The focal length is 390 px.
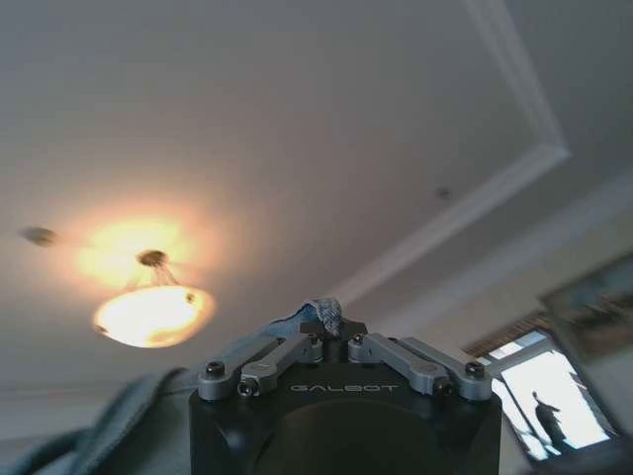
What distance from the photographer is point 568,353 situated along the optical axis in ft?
10.024

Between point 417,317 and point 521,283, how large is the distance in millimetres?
881

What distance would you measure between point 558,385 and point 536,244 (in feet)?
3.867

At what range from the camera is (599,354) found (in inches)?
116.43

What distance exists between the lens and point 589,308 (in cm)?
291.7

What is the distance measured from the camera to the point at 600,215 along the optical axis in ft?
9.328

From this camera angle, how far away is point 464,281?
3.222 meters

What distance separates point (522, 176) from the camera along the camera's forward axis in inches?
92.46

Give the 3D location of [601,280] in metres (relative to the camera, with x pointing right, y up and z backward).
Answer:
(2.160, -0.300, -2.862)

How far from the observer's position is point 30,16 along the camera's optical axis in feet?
3.381

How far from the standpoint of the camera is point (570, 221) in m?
2.902

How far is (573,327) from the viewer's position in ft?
9.832

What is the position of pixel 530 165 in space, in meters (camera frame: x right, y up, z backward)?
(1.314, 0.450, -2.315)

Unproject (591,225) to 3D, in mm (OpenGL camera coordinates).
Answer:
(2088, 114, -2866)
